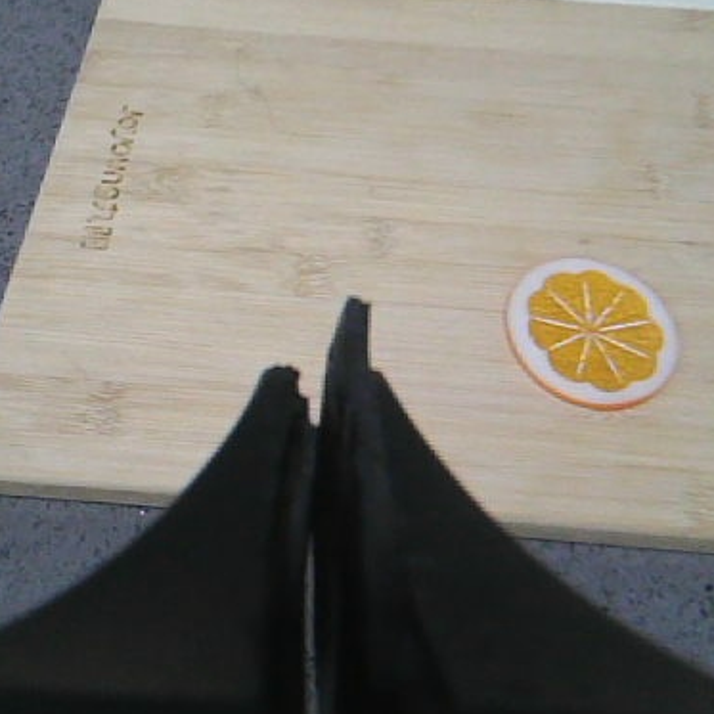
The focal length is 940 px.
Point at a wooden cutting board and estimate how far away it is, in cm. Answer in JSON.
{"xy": [278, 150], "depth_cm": 36.9}
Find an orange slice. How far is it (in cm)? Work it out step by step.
Location: (592, 332)
Opposite edges: (512, 293), (671, 373)
Size in the image = √((671 - 512)² + (373 - 293)²) = 178 px
Physical size ≈ 5.8 cm
Depth = focal length × physical size / size in the image = 940 × 5.8 / 178 = 30.6 cm
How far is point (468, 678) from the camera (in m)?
0.059
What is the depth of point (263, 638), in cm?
6.3
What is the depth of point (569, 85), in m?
0.394
